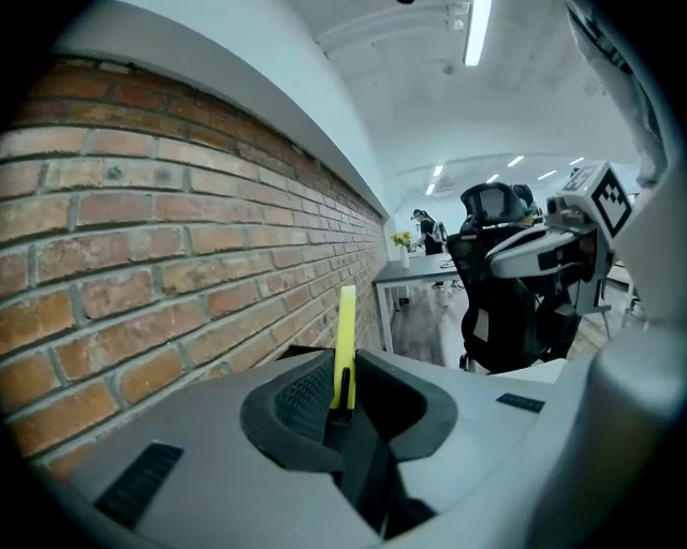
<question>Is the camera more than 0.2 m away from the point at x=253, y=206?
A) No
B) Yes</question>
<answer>B</answer>
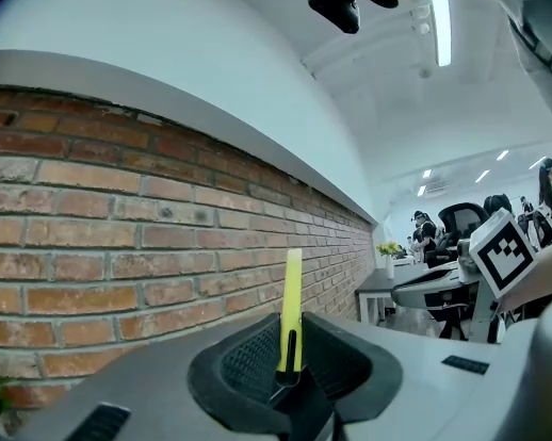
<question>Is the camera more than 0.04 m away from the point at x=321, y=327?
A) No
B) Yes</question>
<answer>B</answer>
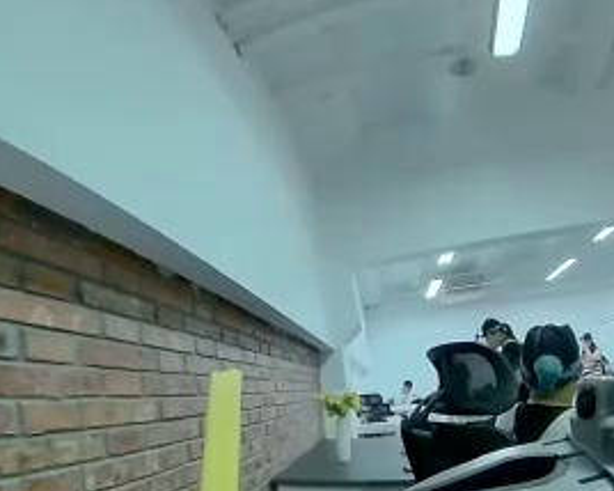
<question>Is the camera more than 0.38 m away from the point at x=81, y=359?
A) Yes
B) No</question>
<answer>A</answer>
